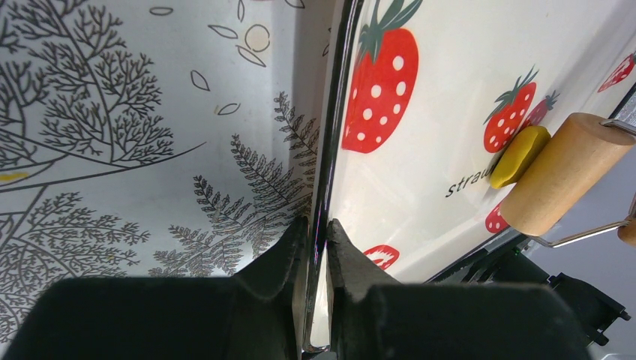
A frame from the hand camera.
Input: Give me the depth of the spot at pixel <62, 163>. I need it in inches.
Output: 3.1
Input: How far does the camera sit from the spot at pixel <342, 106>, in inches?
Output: 4.6
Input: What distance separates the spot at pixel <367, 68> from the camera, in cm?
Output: 11.5
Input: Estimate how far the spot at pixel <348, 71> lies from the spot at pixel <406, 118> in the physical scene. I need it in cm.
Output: 4.8
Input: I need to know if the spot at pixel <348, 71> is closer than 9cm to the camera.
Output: no
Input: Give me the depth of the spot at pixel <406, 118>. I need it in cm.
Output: 14.6
